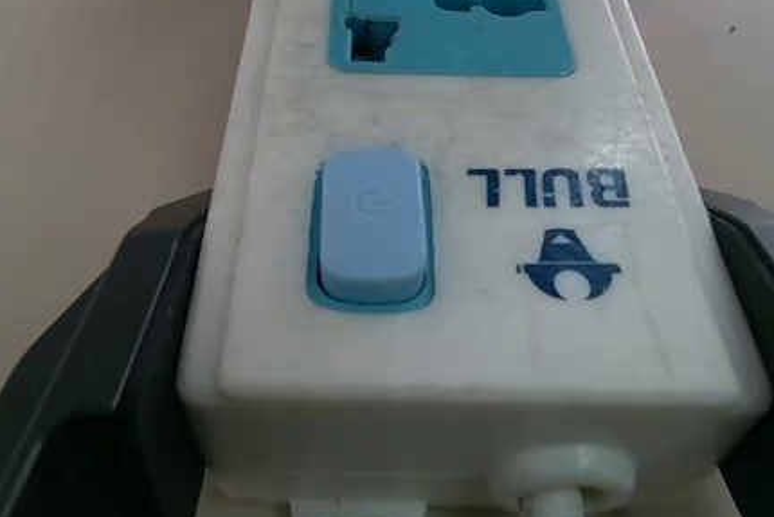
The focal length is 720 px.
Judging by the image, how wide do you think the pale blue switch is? Around 11mm, I'd say.
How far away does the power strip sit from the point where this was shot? Depth: 70mm.
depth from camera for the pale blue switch The depth is 73mm.
